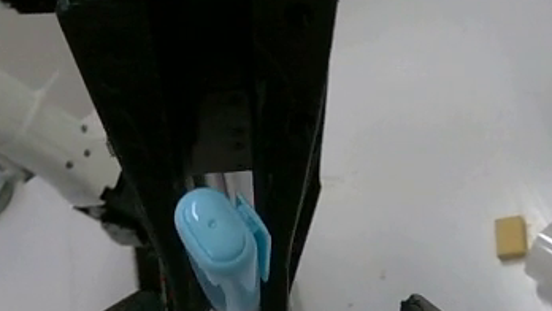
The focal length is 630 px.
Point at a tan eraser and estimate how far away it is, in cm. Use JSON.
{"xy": [511, 229], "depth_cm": 50.5}
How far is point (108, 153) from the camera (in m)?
0.553
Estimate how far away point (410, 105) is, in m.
0.624
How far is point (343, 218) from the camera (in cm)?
60.6
